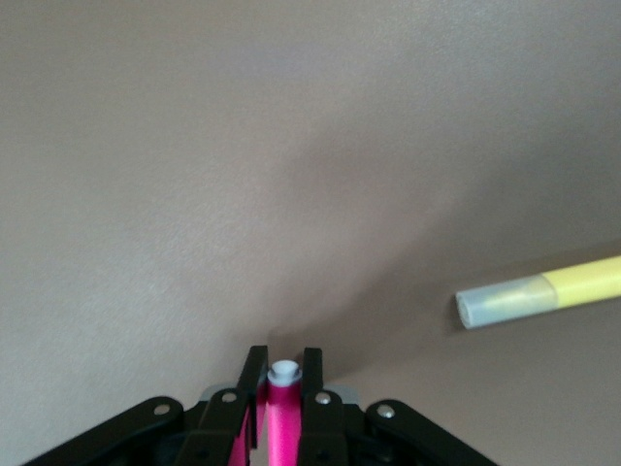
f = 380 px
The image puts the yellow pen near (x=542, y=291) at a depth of 15 cm.
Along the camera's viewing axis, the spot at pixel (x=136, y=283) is 17 cm out.
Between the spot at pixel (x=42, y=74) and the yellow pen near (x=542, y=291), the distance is 23 cm.
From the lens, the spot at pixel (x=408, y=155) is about 16 cm away.
